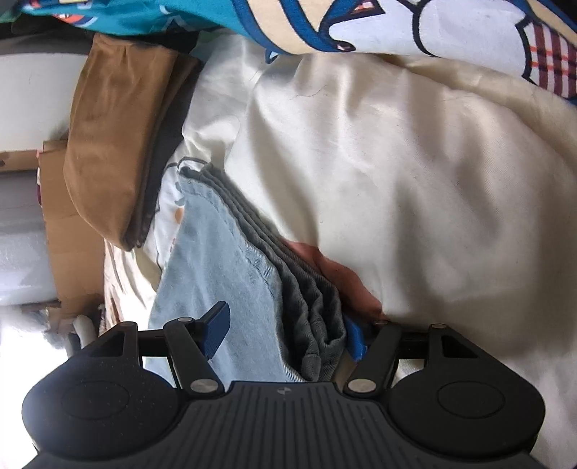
the surface at (121, 79) z distance from camera: 24 cm
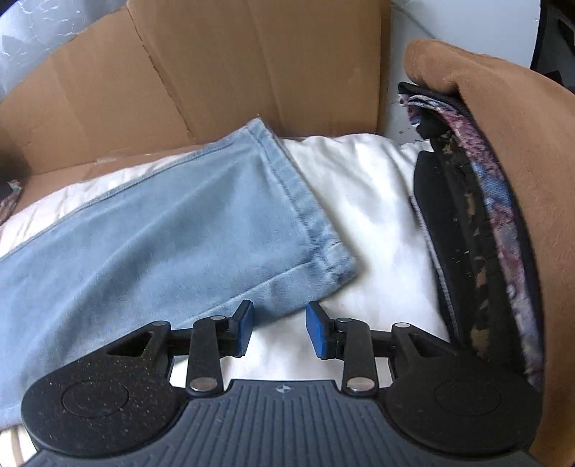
the surface at (451, 88) z distance from camera: 10 cm
